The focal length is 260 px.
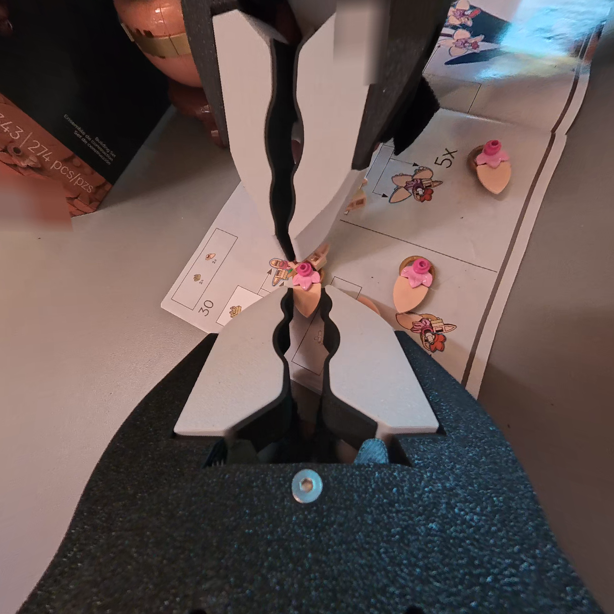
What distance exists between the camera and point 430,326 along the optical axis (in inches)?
5.26

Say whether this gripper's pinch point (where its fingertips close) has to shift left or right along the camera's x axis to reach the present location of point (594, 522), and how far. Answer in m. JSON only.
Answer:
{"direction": "right", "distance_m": 0.115}

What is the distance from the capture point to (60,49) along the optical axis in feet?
0.477

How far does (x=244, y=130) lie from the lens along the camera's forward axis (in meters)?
0.105

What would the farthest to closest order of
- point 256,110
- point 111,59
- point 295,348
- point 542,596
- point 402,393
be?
point 111,59 > point 295,348 > point 256,110 > point 402,393 > point 542,596

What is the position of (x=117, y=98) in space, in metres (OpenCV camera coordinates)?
(-0.131, -0.144, 0.178)

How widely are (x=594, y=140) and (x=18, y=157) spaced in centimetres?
33.1

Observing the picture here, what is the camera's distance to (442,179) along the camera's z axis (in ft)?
0.511

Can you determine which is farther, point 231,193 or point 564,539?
point 231,193

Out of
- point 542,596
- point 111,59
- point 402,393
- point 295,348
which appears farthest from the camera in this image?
point 111,59

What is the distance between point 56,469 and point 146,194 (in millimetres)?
180

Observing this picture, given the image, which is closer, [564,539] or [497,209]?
[564,539]

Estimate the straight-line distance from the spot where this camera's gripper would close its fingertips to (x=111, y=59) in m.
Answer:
0.199

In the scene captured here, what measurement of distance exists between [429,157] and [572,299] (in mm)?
110

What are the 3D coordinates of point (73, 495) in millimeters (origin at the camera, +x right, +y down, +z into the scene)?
(-124, 100, 137)

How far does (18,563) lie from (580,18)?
0.467 m

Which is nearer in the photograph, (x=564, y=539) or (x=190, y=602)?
(x=190, y=602)

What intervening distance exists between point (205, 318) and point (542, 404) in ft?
0.578

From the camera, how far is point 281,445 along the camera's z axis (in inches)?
5.08

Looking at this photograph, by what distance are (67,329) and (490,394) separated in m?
0.248

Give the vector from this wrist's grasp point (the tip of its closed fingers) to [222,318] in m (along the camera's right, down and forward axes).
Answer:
(-0.051, 0.015, 0.009)

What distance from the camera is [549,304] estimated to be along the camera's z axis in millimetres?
128

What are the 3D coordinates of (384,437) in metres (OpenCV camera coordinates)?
(0.019, 0.032, 0.063)

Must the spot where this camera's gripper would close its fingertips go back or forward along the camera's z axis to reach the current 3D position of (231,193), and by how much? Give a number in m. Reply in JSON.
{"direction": "forward", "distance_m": 0.034}

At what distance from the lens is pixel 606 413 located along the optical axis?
0.112m

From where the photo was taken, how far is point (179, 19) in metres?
0.129

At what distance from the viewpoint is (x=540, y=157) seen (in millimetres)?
150
